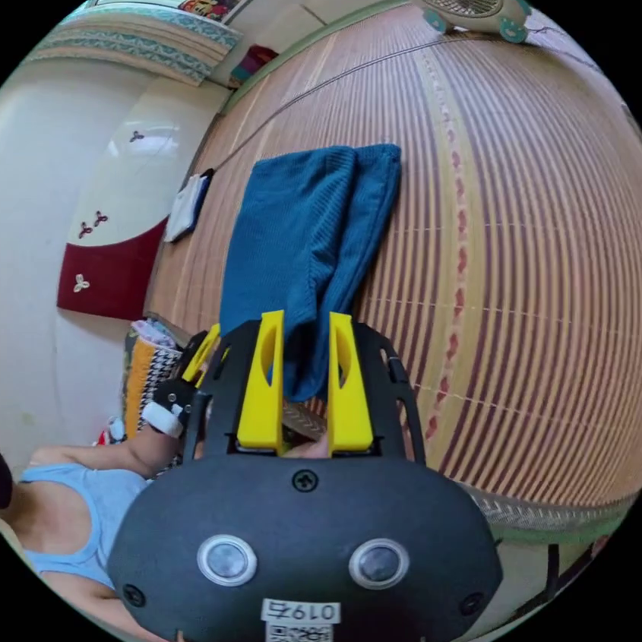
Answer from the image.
* **distance from camera to point (445, 341):** 22.2 centimetres
* **distance from camera to point (444, 350):** 22.1 centimetres
* **distance from camera to point (135, 390):** 80.9 centimetres
* **distance from camera to point (471, 346):** 20.1 centimetres
* **distance from camera to point (147, 236):** 113.2 centimetres
* **distance from camera to point (318, 128):** 40.0 centimetres
* **point (118, 356) range from camera:** 112.0 centimetres
* **point (318, 128)–point (118, 356) distance:** 182.6 centimetres
